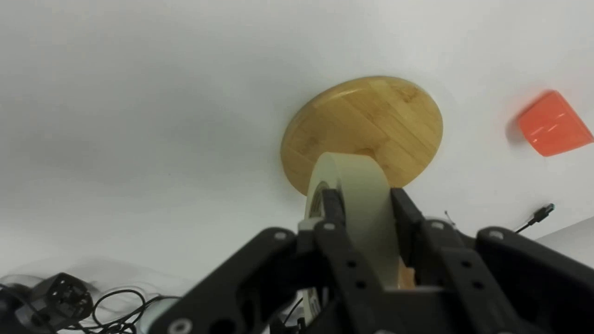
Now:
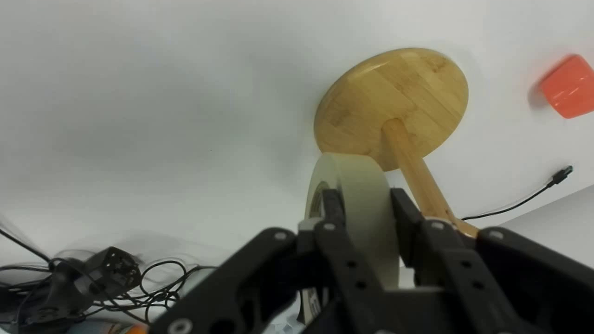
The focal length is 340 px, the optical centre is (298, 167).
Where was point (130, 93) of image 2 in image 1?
[77, 110]
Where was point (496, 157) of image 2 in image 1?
[475, 193]
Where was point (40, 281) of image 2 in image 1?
out of view
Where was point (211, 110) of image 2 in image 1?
[168, 131]
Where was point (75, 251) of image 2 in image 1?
[20, 277]
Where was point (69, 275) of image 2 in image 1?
[11, 304]
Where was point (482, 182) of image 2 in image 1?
[461, 217]
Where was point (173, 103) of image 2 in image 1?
[125, 122]
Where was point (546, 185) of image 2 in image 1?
[528, 223]
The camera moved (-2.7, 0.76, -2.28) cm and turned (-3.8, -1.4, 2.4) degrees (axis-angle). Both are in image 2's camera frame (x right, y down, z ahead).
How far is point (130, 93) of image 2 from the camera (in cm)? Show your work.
Match in image 1: (77, 110)
Lens distortion: small
Corrected for the turn = (77, 110) rotated by (3.8, 1.4, -2.4) degrees = (83, 97)
Parallax in x = 83 - 130 = -47 px
Pixels from centre = 83 - 298 = -215 px
Depth = (focal length · move right - pixels from centre · move ahead) / parallax = (340 · (-2.7) - (-215) · (-2.28)) / (-47) = (-918 - 490.2) / (-47) = -1408.2 / (-47) = 30.0 cm
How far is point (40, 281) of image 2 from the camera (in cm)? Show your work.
Match in image 1: out of view, so can't triangulate
Estimated depth ≈ 49.6 cm
